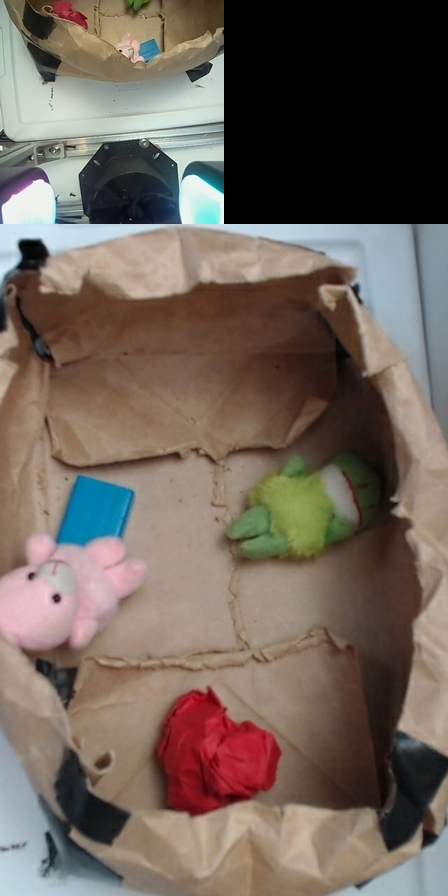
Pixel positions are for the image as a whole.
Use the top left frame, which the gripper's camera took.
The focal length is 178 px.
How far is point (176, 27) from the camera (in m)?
0.281
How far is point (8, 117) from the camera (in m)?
0.271
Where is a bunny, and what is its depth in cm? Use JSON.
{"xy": [129, 48], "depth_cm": 26.7}
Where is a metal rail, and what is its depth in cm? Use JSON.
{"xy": [189, 138], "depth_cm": 27.5}
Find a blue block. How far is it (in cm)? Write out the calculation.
Position in the image: (149, 50)
Opposite edges: (140, 55), (158, 45)
Span in pixels = √((158 - 140)² + (55 - 45)²) = 21 px
Physical span ≈ 3.1 cm
Depth = focal length × physical span / span in pixels = 178 × 3.1 / 21 = 26.3 cm
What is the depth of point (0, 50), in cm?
27.4
